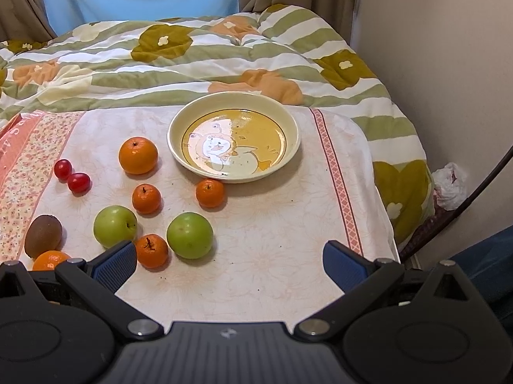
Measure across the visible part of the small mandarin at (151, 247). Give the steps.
Real span ≈ 4.3 cm
Edge pixels: (149, 233), (156, 270)
Span in the image = √((156 - 149)² + (270 - 233)²) = 38 px
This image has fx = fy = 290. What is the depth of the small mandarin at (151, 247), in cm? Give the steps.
Depth = focal length · real span / span in the image = 290 · 4.3 / 38 = 32.8 cm
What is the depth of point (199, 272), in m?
0.318
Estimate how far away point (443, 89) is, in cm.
76.0
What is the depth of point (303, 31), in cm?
106.0
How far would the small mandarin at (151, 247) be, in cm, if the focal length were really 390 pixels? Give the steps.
Depth = focal length · real span / span in the image = 390 · 4.3 / 38 = 44.1 cm
